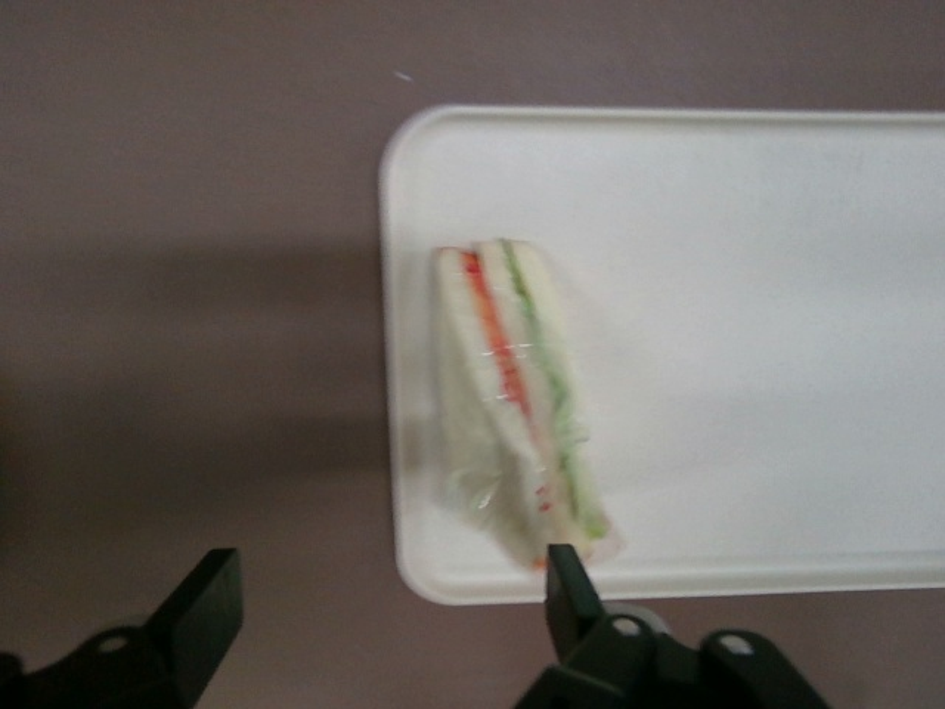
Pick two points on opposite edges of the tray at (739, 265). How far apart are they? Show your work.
Actual size: about 27.5 cm
Edge pixels: (662, 111), (662, 596)
Apparent size = 596 - 111 = 485 px
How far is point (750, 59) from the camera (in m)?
0.266
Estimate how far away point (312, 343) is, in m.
0.296
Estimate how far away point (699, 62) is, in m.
0.266
